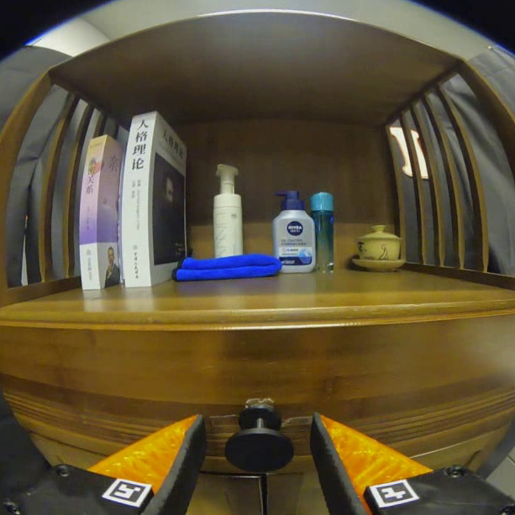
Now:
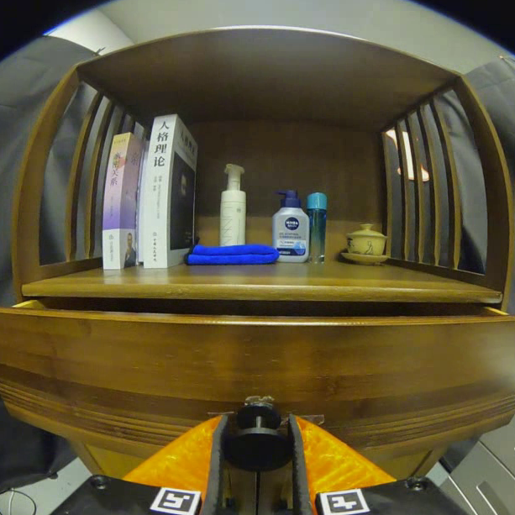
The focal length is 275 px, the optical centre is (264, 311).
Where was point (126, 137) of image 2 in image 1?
[102, 140]
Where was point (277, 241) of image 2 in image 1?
[279, 249]
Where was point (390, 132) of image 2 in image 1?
[395, 124]
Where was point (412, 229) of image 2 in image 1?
[429, 230]
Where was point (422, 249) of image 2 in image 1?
[442, 251]
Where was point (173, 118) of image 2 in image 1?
[153, 116]
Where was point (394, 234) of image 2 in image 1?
[409, 236]
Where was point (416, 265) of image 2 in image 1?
[437, 269]
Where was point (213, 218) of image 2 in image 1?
[207, 226]
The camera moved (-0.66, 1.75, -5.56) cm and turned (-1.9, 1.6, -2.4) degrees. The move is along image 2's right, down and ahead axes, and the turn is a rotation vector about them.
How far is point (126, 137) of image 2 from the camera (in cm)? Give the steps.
In image 1: (102, 140)
Lens distortion: too large to triangulate
Estimated depth: about 28.3 cm
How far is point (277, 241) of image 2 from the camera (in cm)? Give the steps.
In image 1: (279, 249)
Lens distortion: too large to triangulate
Estimated depth: about 43.0 cm
